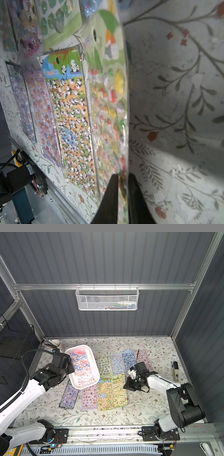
How far across, left or right, is the panda sheet near (71,116) from the jaws?
[A] 8.4 cm to the right [B] 8.4 cm to the left
B
If the end effector travels 5 cm straight along where it's pointed, does it stop short of the panda sheet near (71,116)?
[A] Yes [B] No
A
